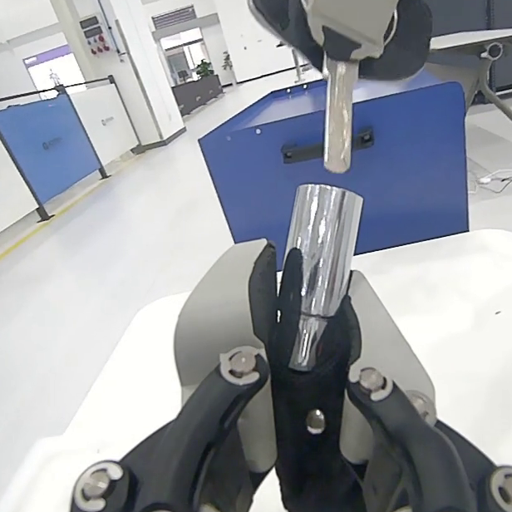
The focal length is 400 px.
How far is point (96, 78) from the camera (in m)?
5.271
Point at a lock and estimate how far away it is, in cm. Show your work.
Location: (320, 257)
Endpoints: (298, 368), (332, 185)
Span in the image = √((332 - 298)² + (368 - 185)²) = 186 px
Actual span ≈ 5.3 cm
Distance from the camera = focal length · actual span / span in the image = 400 · 5.3 / 186 = 11.4 cm
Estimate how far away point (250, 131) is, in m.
0.618
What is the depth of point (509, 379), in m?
0.360
